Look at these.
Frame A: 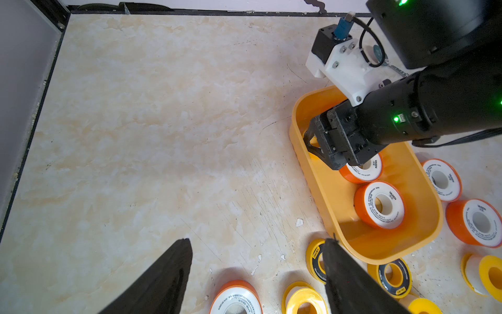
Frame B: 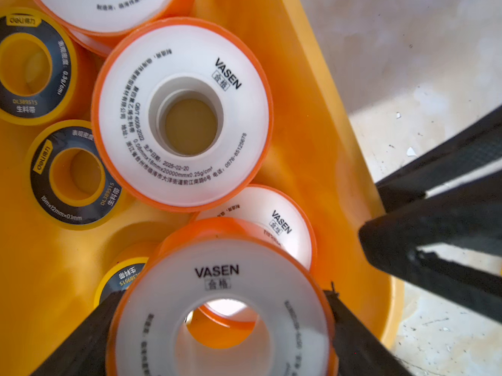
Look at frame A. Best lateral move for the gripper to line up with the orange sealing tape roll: right.
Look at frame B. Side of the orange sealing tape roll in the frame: left.
